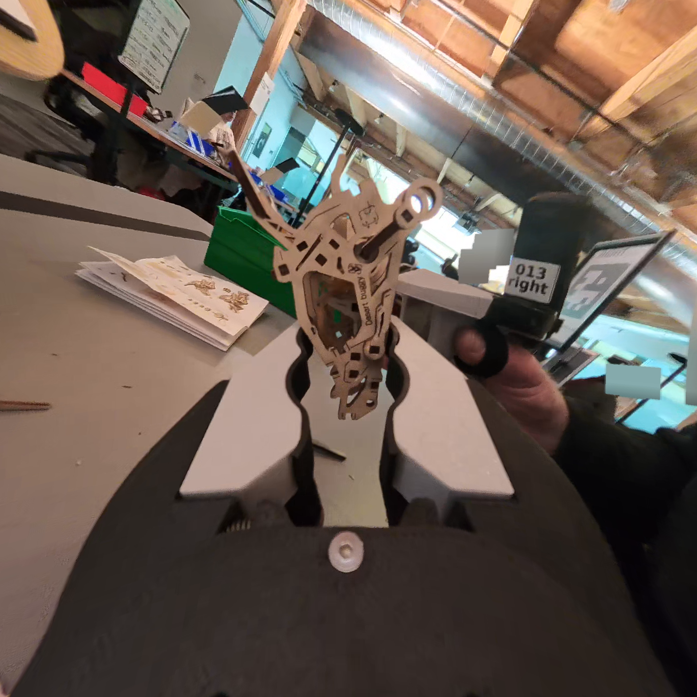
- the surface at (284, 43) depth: 3.62 m
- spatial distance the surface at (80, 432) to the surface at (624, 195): 4.67 m
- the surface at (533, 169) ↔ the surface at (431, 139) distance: 1.33 m
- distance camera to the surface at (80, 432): 0.18 m
